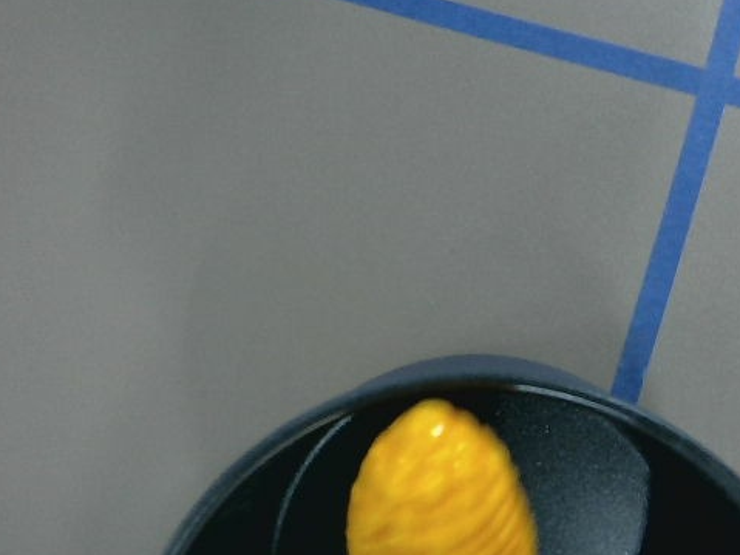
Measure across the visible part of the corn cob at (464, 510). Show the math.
Actual size: about 4.6 cm
Endpoints: (348, 510), (529, 510)
Size in pixels = 529 - 348 = 181 px
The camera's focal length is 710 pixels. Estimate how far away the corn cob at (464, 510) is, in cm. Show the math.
Depth = focal length * actual size / size in pixels = 710 * 4.6 / 181 = 18.0 cm
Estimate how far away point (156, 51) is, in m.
0.26
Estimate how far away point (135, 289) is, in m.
0.26
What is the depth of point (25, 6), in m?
0.27
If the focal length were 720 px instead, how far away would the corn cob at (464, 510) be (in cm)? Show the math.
Depth = focal length * actual size / size in pixels = 720 * 4.6 / 181 = 18.3 cm
